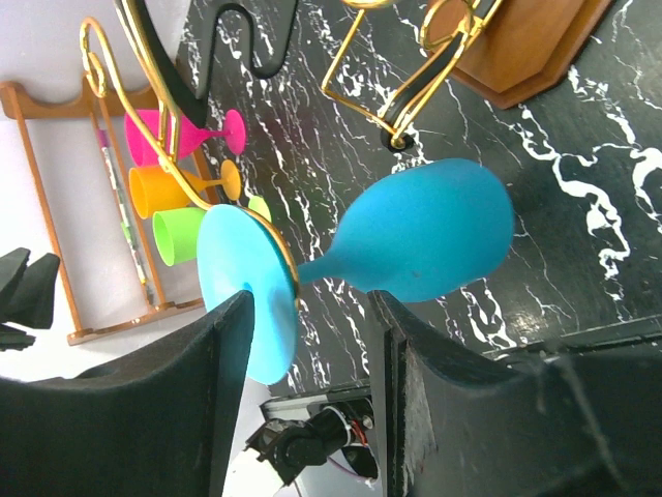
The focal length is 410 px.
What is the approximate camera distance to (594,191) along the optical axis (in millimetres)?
297

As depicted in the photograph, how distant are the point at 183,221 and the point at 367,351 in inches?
12.60

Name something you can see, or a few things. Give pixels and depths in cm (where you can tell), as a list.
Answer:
- orange glass (155,193)
- bowl (424,243): 19.5 cm

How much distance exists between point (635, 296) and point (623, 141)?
0.366 feet

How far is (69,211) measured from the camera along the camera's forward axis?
82.0 cm

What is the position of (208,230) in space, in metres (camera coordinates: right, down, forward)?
(-0.052, -0.009, 0.171)

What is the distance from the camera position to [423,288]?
20.2cm

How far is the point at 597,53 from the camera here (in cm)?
27.5

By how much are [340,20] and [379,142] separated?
5.60 inches

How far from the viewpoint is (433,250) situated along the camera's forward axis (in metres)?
0.196

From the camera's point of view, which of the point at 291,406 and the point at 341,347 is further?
the point at 291,406

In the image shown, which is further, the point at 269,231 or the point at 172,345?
the point at 269,231

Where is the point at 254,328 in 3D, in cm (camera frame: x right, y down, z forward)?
(-2.9, 2.9, 15.6)

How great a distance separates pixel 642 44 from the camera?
25.6 cm

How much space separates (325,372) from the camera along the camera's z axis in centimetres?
65.8

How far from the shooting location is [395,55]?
403 mm

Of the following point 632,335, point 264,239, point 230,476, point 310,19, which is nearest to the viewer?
point 264,239

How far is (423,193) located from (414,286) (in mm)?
47
